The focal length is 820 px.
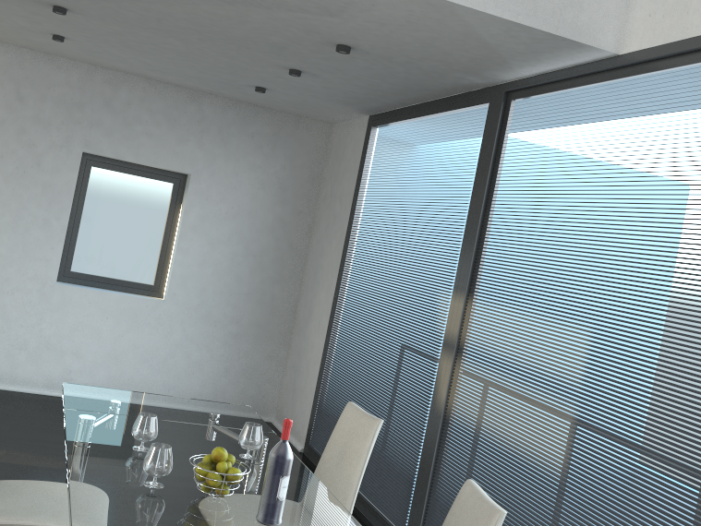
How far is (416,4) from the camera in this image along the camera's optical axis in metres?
3.44

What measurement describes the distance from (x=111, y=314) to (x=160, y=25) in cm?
287

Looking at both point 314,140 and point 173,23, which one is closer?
point 173,23

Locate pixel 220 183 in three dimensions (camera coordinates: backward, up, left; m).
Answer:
(-6.97, 0.69, 1.12)

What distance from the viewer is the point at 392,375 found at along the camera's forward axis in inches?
205

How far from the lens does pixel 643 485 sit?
10.1 ft

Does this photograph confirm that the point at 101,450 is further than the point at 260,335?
No

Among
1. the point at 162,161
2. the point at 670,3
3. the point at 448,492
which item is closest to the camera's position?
the point at 670,3

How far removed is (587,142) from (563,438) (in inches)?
51.9

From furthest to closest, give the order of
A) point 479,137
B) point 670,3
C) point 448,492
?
point 479,137
point 448,492
point 670,3

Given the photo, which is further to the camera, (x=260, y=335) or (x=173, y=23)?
(x=260, y=335)

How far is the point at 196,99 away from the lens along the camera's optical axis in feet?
22.4

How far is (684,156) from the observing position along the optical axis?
3.17 meters

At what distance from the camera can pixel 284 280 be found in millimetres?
7236

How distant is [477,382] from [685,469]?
146 cm

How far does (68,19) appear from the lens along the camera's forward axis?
501cm

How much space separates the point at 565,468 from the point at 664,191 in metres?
1.23

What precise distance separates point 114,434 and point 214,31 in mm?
2442

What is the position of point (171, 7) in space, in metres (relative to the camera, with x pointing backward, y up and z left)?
(-4.25, 1.35, 0.95)

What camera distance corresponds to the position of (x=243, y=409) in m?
4.12

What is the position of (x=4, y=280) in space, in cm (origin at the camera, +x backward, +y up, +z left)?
(-643, -14, 276)

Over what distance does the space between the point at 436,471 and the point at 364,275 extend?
6.04ft

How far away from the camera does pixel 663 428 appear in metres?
3.04
